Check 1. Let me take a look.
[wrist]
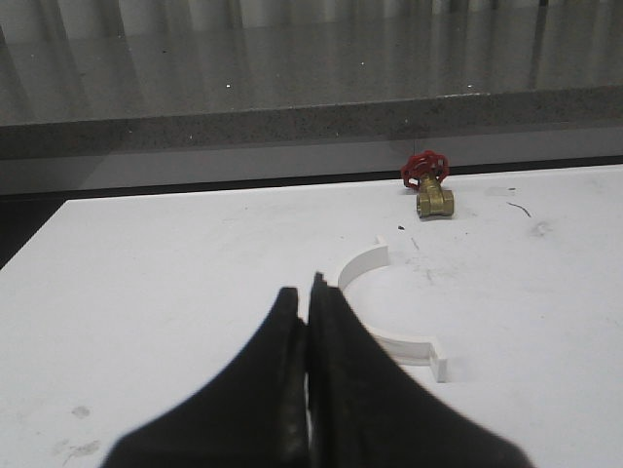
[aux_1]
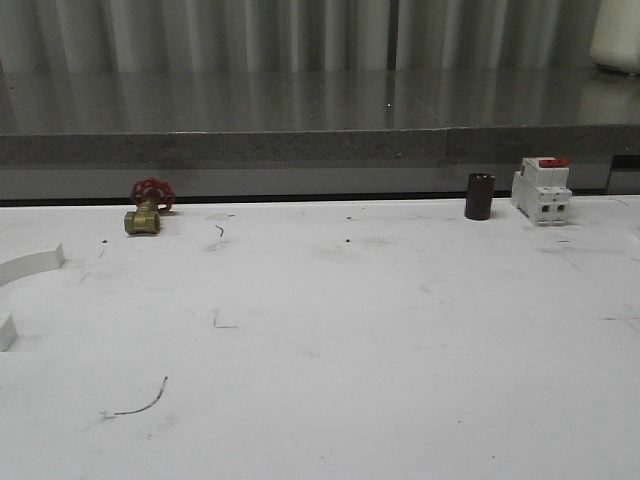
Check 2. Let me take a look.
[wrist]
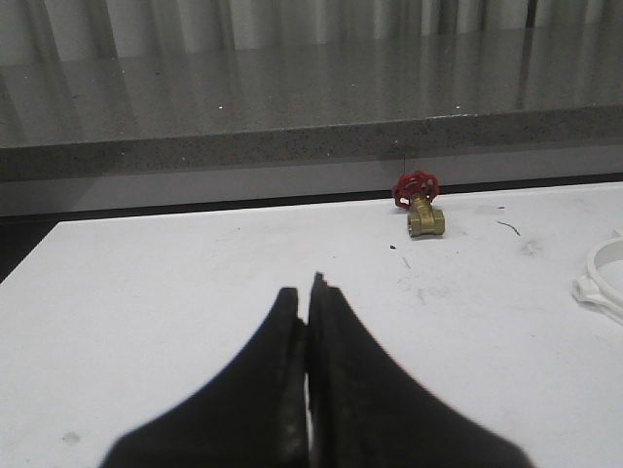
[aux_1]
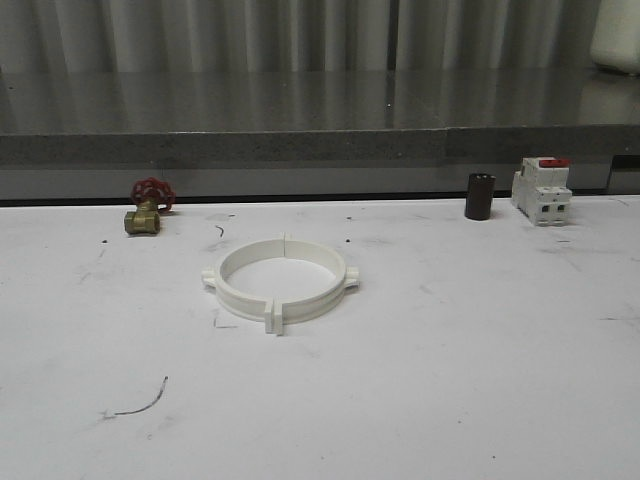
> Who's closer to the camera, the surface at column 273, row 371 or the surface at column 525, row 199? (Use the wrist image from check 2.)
The surface at column 273, row 371
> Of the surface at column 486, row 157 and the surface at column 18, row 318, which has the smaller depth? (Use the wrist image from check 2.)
The surface at column 18, row 318
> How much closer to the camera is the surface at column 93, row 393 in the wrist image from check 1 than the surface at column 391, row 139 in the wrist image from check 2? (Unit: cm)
22.4 cm
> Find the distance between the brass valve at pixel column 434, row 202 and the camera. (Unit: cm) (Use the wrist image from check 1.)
47.2 cm
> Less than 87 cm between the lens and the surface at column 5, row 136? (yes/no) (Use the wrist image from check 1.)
Yes
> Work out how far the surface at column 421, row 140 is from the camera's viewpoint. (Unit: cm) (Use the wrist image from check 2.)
54.1 cm
